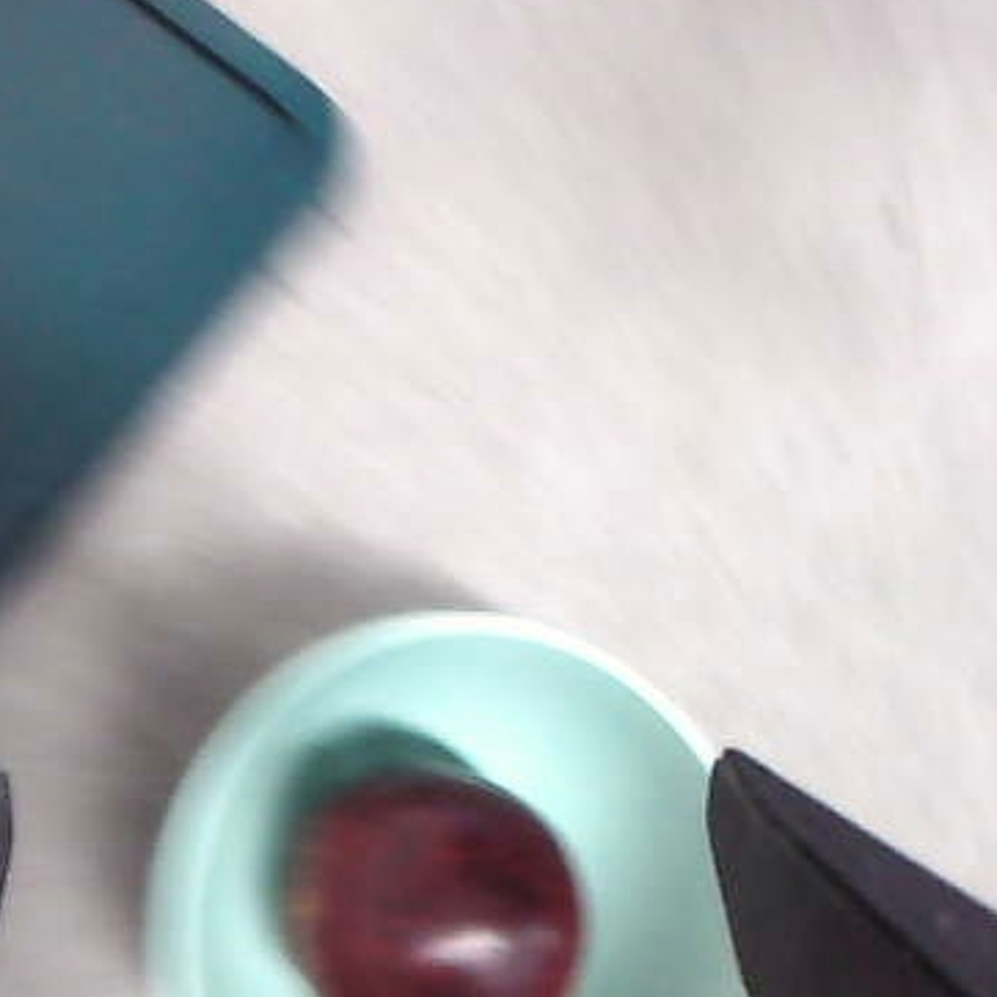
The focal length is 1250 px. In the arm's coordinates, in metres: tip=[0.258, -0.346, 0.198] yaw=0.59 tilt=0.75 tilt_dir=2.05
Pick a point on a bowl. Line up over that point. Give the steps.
Bowl: at (634, 753)
Spot straight below the gripper: (308, 897)
Offset right in the picture: about 0.071 m
Offset up in the picture: about 0.030 m
Picture right, in the arm's axes = (cos(yaw), sin(yaw)) = (cos(0.59), sin(0.59)) = (0.831, 0.556)
Picture up, in the arm's axes = (-sin(yaw), cos(yaw)) = (-0.556, 0.831)
Move = offset right * picture right + offset up * picture up = 0.071 * (0.831, 0.556) + 0.030 * (-0.556, 0.831) = (0.042, 0.064) m
Goal = tip + move = (0.258, -0.346) + (0.042, 0.064) = (0.300, -0.282) m
Length of the move = sqrt(0.042^2 + 0.064^2) = 0.077 m
Lined up to begin with (within 0.02 m)? 0.077 >= 0.02, so no
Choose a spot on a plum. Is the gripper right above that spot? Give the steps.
Plum: at (433, 918)
Spot straight below the gripper: (308, 897)
Offset right in the picture: about 0.023 m
Offset up in the picture: about -0.005 m
Picture right, in the arm's axes = (cos(yaw), sin(yaw)) = (cos(0.59), sin(0.59)) = (0.831, 0.556)
Picture up, in the arm's axes = (-sin(yaw), cos(yaw)) = (-0.556, 0.831)
Move = offset right * picture right + offset up * picture up = 0.023 * (0.831, 0.556) + (-0.005) * (-0.556, 0.831) = (0.022, 0.009) m
Goal = tip + move = (0.258, -0.346) + (0.022, 0.009) = (0.280, -0.337) m
Length of the move = sqrt(0.022^2 + 0.009^2) = 0.024 m
Lined up (within 0.02 m)? 0.024 >= 0.02, so no
